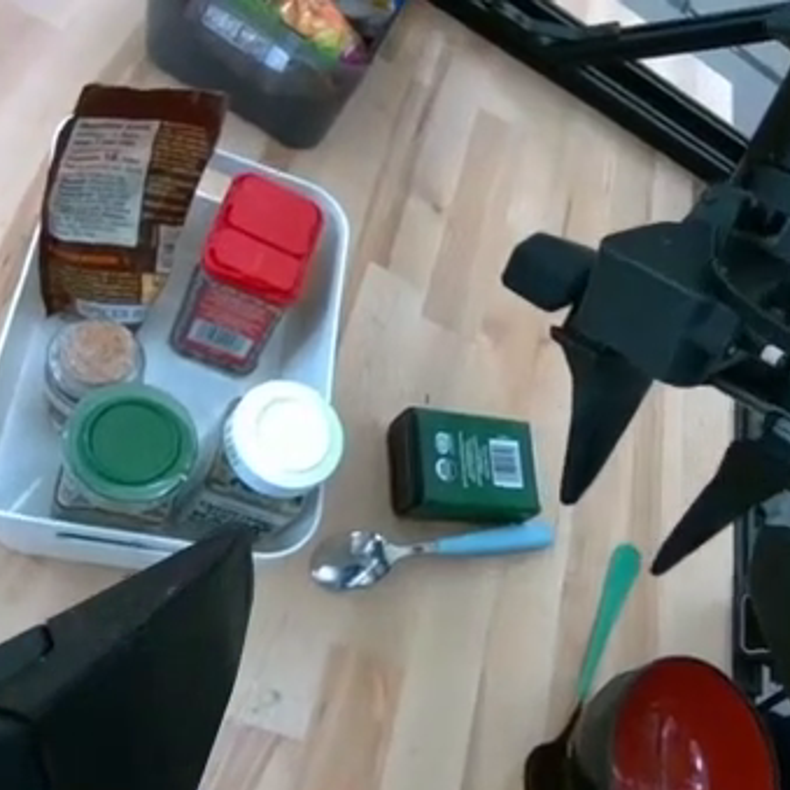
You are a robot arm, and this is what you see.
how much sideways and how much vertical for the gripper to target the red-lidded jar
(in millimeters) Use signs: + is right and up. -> [-94, +3]
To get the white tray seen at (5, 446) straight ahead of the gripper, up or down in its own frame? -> down
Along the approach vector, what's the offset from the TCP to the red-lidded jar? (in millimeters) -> 243
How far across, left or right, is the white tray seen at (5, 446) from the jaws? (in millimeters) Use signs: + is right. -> -207
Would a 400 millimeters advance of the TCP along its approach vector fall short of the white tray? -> No.
